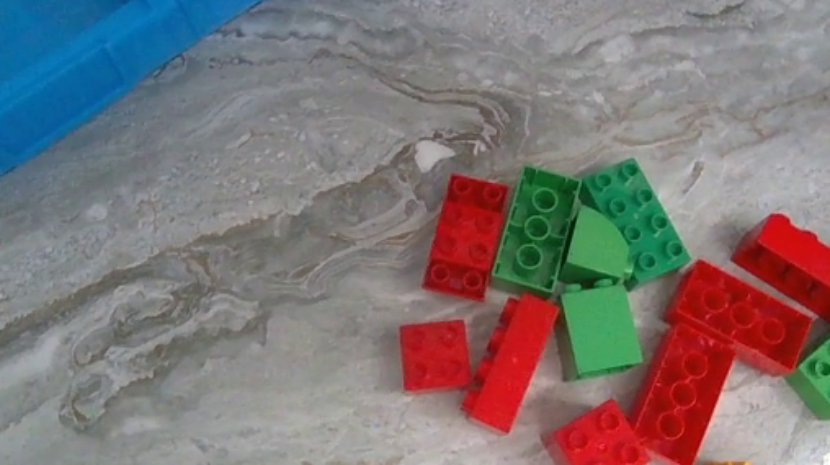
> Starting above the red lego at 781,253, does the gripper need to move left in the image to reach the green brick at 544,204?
yes
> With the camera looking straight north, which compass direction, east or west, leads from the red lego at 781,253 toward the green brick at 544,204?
west
